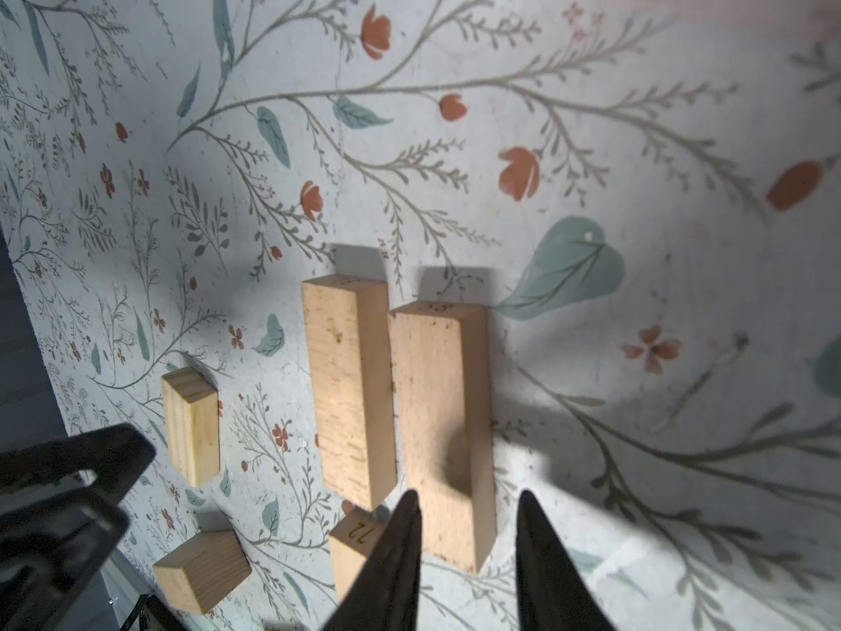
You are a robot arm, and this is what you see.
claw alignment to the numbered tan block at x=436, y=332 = 7 mm left, 41 mm up.
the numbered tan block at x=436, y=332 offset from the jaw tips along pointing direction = 18 mm.
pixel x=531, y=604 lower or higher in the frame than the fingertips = Lower.
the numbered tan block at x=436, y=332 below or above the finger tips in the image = Above.
